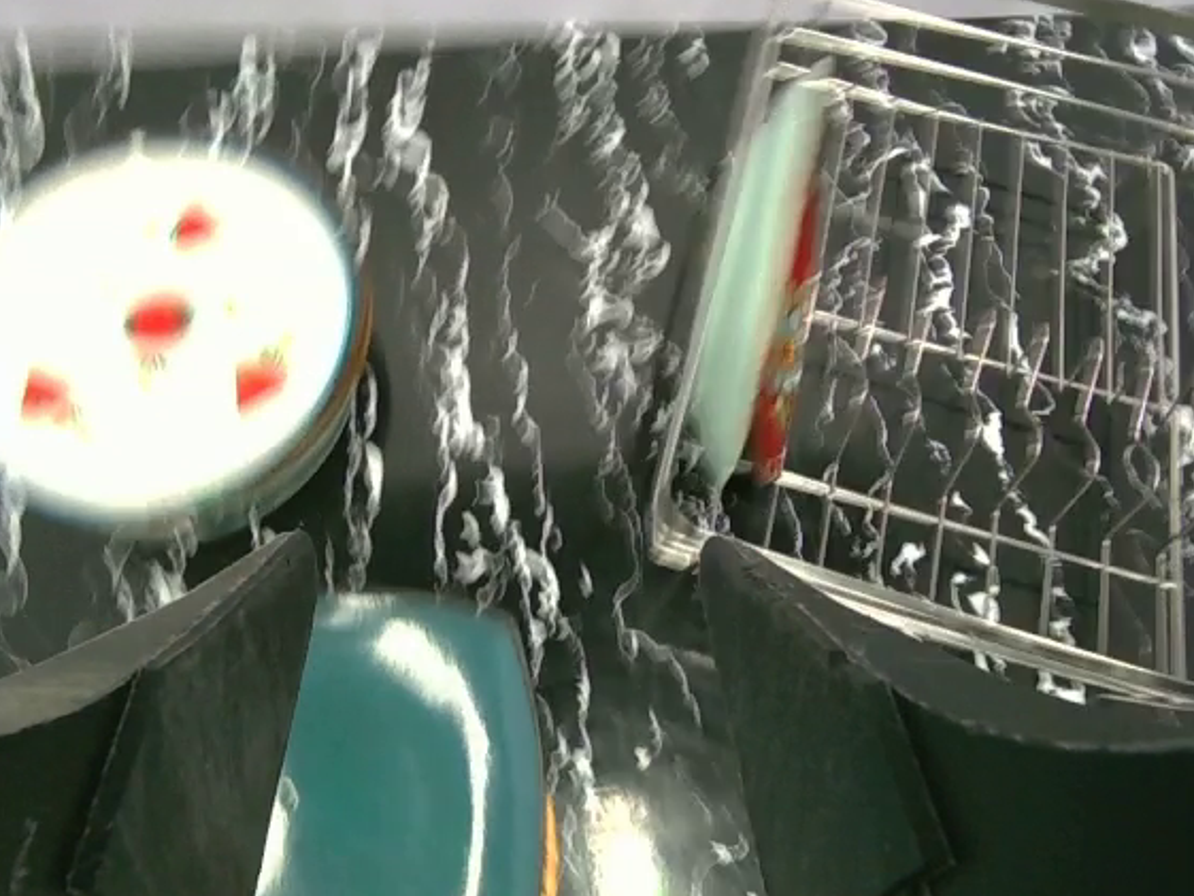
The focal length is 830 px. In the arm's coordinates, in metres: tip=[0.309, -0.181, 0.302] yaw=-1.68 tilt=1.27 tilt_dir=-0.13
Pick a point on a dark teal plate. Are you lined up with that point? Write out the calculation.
Dark teal plate: pixel (405, 850)
Where the gripper would land if lowered straight down: (476, 711)
Error right in the picture ≈ -0.029 m
Error up in the picture ≈ -0.057 m
Picture right, in the arm's axes = (cos(yaw), sin(yaw)) = (cos(-1.68), sin(-1.68)) = (-0.109, -0.994)
Picture up, in the arm's axes = (-sin(yaw), cos(yaw)) = (0.994, -0.109)
Move = error right × picture right + error up × picture up = -0.029 × (-0.109, -0.994) + (-0.057) × (0.994, -0.109) = (-0.053, 0.035) m
Target = tip + move = (0.309, -0.181) + (-0.053, 0.035) = (0.256, -0.146) m
Distance to move = √((-0.053)² + 0.035²) = 0.064 m
Lined up (within 0.02 m)? 0.064 ≥ 0.02, so no
